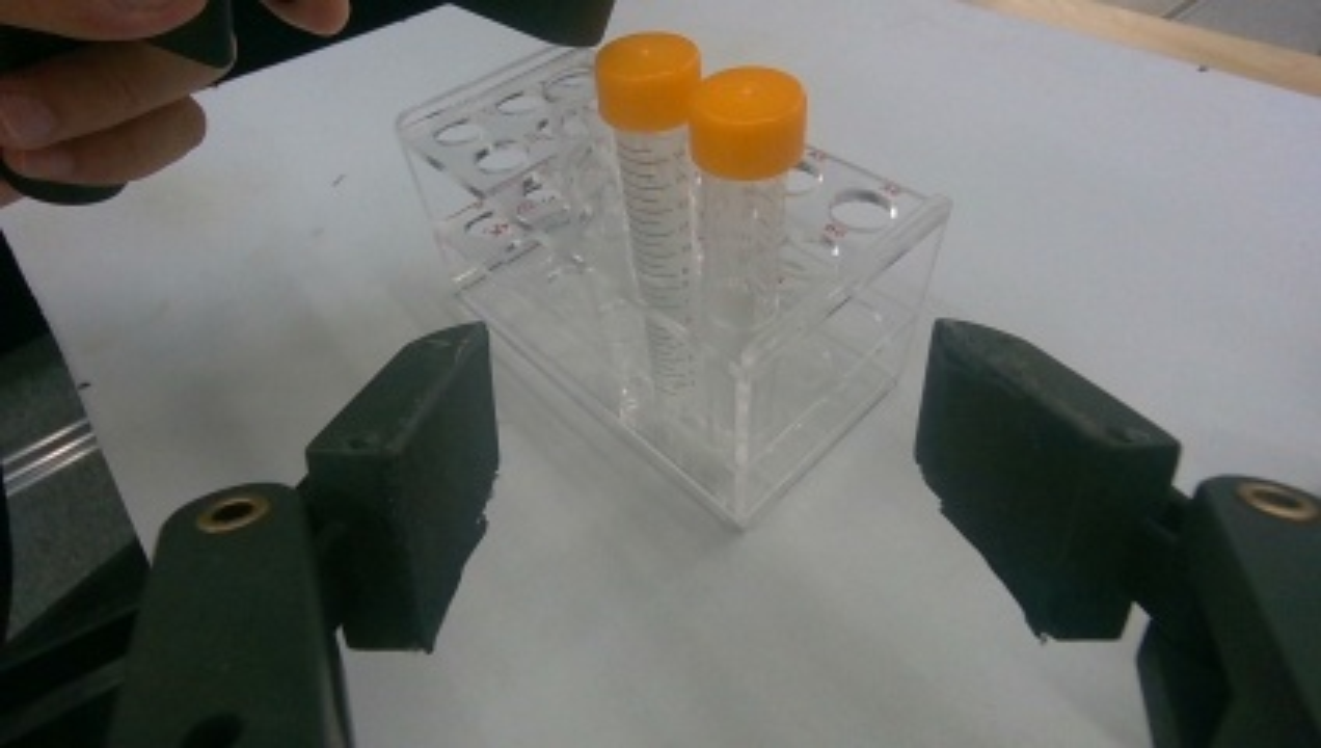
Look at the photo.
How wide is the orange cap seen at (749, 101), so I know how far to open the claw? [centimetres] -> Around 2.0 cm.
